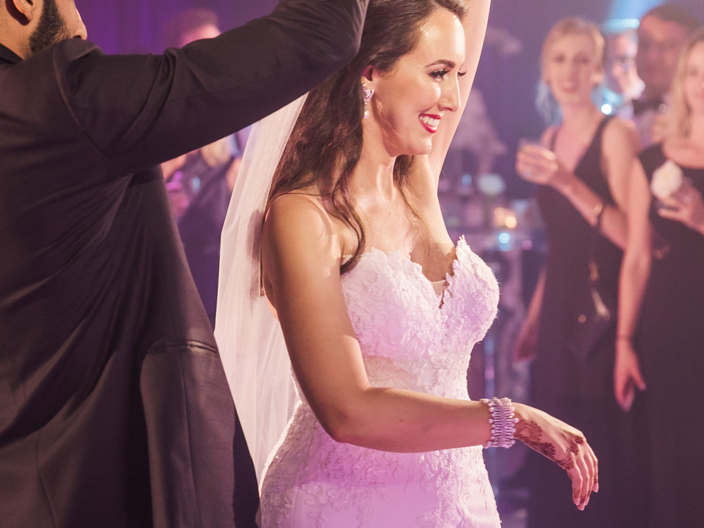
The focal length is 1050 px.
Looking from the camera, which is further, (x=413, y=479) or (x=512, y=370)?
(x=512, y=370)

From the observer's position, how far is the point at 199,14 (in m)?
4.33

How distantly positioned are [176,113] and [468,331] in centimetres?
80

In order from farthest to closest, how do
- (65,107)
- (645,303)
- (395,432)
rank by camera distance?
1. (645,303)
2. (395,432)
3. (65,107)

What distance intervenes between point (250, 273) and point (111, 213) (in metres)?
0.70

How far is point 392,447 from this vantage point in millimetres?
1495

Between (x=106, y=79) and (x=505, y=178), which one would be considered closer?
(x=106, y=79)

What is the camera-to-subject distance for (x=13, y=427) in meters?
1.17

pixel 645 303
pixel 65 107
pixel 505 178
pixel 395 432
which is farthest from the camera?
pixel 505 178

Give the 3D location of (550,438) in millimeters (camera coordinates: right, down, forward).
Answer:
(272, 240, 1420)

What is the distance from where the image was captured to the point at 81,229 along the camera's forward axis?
1.16 m

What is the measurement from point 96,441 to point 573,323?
108 inches

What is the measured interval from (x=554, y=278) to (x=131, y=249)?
2.71 m

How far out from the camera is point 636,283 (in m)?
3.58

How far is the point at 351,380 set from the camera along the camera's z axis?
150 cm

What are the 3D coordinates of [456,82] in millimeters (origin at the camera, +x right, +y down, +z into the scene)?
(180, -312, 1809)

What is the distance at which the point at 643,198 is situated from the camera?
360 cm

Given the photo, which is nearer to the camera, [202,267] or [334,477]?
[334,477]

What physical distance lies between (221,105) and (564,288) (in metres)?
2.78

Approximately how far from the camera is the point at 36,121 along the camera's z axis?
3.59ft

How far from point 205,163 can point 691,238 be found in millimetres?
1912

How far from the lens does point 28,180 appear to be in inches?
44.0

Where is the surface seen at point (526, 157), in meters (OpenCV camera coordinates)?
(0.62, -0.38, 3.72)
